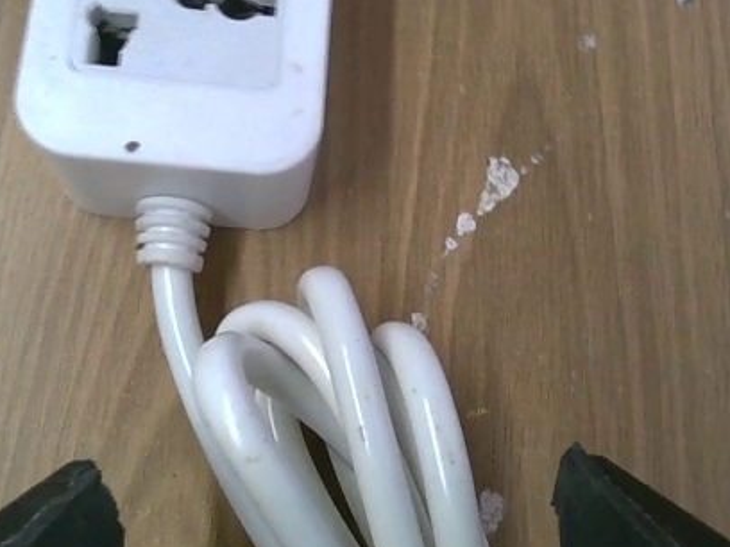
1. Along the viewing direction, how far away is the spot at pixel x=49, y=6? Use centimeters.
I'd say 10.9 cm.
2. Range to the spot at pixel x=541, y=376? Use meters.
Maybe 0.143 m.
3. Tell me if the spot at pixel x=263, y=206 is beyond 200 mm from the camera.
No.
